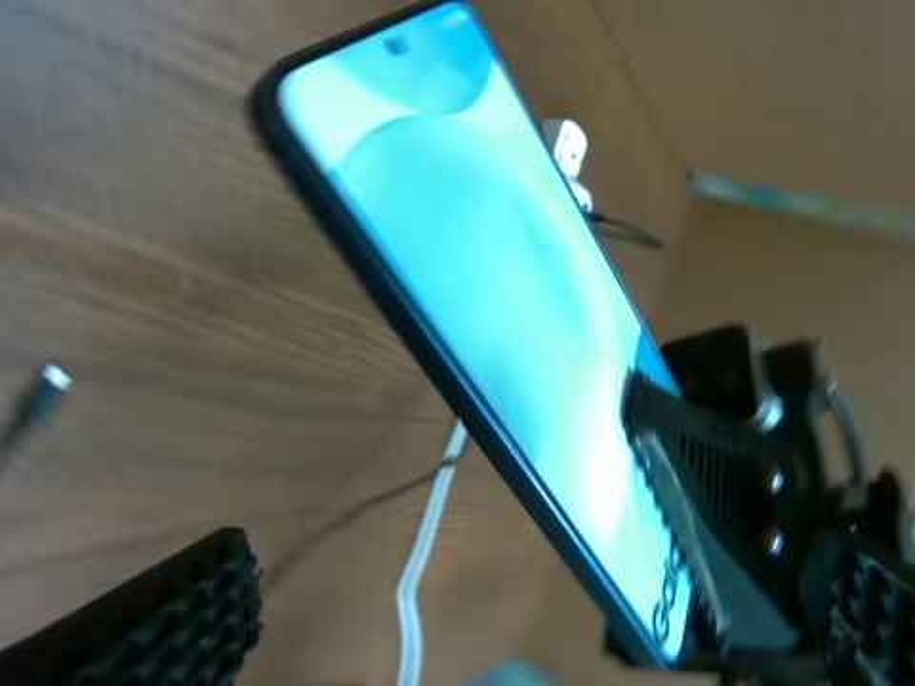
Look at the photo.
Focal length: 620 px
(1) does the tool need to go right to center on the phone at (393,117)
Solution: No
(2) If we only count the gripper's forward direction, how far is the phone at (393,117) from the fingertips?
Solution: About 2 in along the axis.
